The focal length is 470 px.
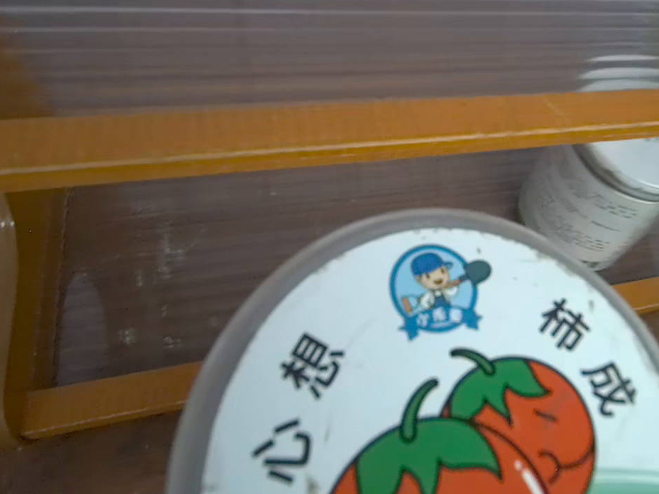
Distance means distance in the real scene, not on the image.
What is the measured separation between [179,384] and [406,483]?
22.2 centimetres

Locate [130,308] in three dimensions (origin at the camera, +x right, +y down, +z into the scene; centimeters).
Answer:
(-11.0, 3.3, 30.7)

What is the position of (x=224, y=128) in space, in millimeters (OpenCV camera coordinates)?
(-32, -37, 165)

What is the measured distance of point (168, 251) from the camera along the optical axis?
32.2 cm

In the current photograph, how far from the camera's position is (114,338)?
299 mm

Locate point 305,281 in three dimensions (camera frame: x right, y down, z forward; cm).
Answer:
(-0.3, 0.5, 7.8)

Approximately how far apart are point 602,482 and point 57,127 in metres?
0.17

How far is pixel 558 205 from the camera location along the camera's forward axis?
261 millimetres

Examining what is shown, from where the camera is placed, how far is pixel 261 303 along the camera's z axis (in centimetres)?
7.6

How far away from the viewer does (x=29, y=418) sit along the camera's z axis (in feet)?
0.86

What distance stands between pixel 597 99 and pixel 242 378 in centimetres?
17.9

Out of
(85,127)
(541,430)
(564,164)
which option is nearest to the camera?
(541,430)

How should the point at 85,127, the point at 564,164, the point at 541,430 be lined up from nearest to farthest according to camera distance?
the point at 541,430, the point at 85,127, the point at 564,164

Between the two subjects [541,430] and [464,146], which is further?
[464,146]

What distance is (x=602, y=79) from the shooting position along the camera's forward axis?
186 mm

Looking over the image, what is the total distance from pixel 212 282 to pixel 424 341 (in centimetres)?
25.3

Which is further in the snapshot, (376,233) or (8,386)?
(8,386)

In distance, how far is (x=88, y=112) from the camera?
0.17m

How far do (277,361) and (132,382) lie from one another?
22.1 centimetres

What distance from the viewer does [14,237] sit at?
0.28 meters

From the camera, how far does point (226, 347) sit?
7.2 centimetres

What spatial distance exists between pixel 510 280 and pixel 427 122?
0.10m

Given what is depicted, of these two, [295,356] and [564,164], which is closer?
[295,356]
